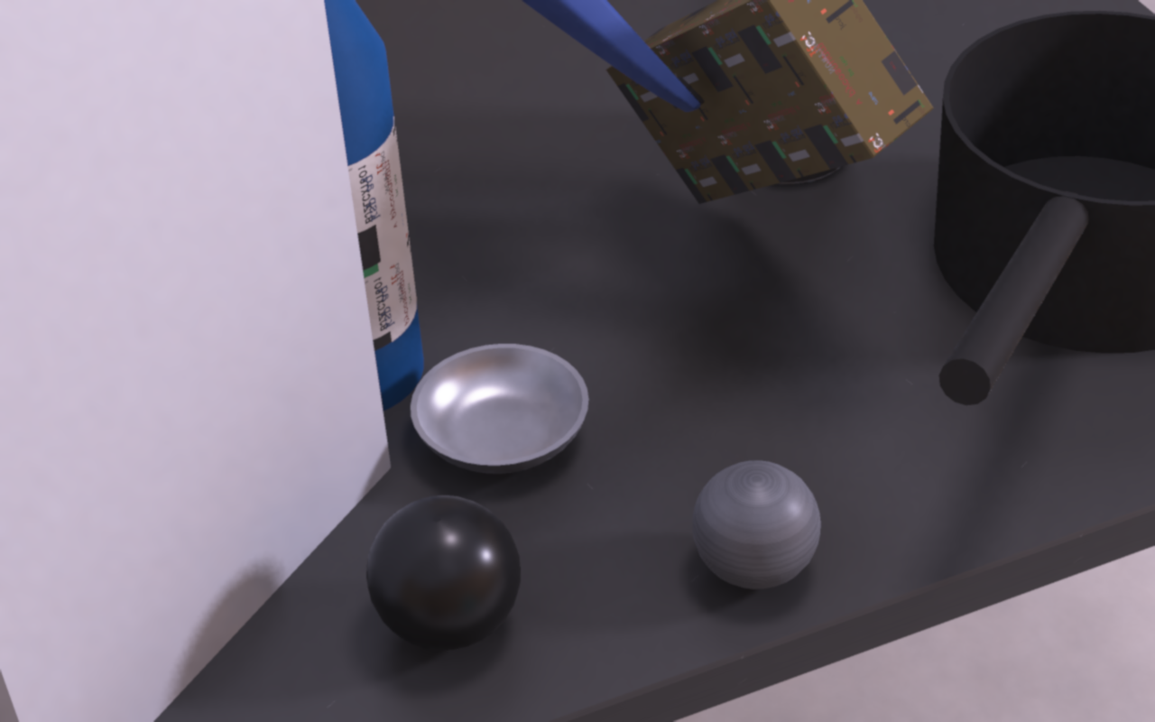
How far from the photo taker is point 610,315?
41.43 inches

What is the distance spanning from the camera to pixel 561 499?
95.4cm

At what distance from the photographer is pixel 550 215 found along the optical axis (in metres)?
1.118

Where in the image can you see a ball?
(443, 572)

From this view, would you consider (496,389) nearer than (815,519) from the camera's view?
No

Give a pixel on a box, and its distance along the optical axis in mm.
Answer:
[776,92], 916 mm

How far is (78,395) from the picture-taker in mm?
749

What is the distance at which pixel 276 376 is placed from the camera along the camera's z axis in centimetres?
86.1

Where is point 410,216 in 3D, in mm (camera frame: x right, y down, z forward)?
(-93, -80, 1123)

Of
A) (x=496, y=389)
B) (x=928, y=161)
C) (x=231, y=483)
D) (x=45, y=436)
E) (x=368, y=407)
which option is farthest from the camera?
(x=928, y=161)

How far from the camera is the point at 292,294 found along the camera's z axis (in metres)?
0.851

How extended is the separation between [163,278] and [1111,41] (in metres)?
0.559

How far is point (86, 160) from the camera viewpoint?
0.710 metres

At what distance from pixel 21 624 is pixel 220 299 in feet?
0.485

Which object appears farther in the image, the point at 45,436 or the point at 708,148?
the point at 708,148

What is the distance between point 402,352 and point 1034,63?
37.8 centimetres

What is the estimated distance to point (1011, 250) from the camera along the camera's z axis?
3.271 feet

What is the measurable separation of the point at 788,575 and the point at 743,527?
0.033 metres

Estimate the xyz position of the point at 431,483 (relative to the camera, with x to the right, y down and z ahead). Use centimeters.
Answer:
(-6.9, 5.8, 96.6)
